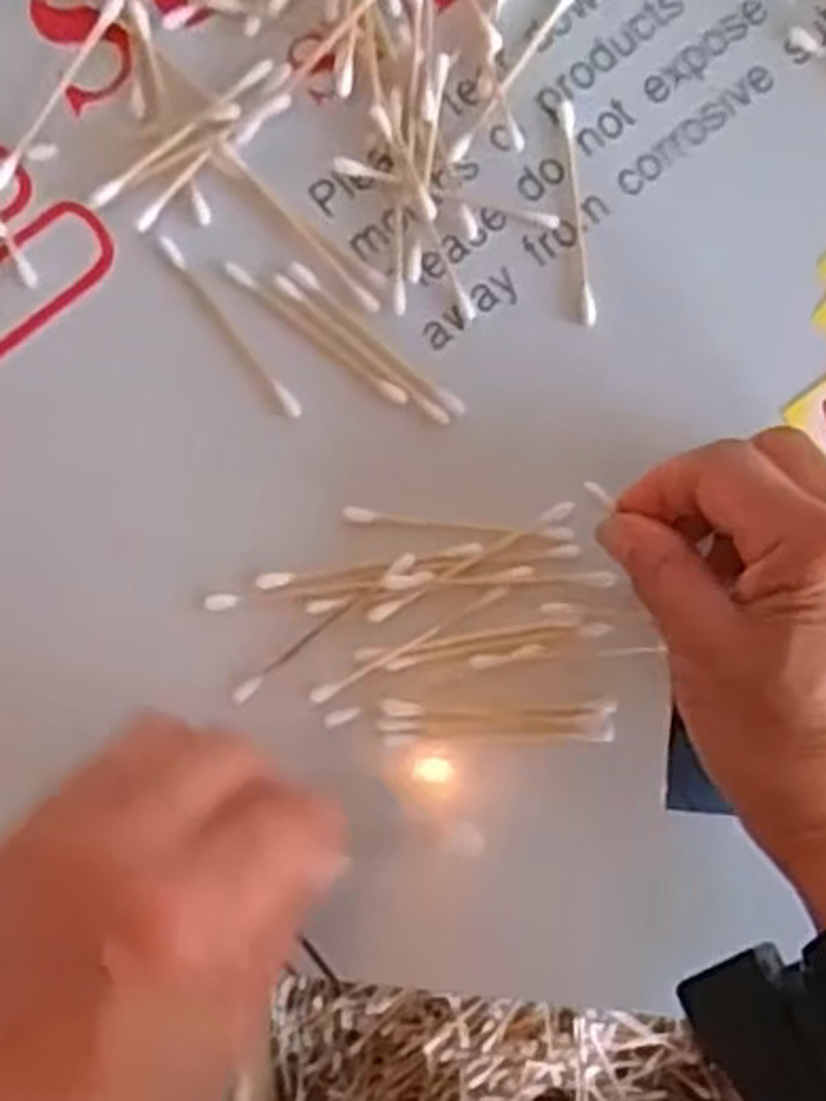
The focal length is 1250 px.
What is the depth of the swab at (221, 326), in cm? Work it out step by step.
Edges: (154, 237), (296, 418)
Actual size ≈ 7.3 cm
Size in the image = sqrt((296 - 154)^2 + (418 - 237)^2) = 230 px
Depth = focal length * actual size / size in the image = 1250 * 7.3 / 230 = 39.7 cm
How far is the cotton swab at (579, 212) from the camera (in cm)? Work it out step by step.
Edges: (563, 98), (589, 327)
Actual size ≈ 7.4 cm
Size in the image = sqrt((589 - 563)^2 + (327 - 98)^2) = 230 px
Depth = focal length * actual size / size in the image = 1250 * 7.4 / 230 = 40.2 cm
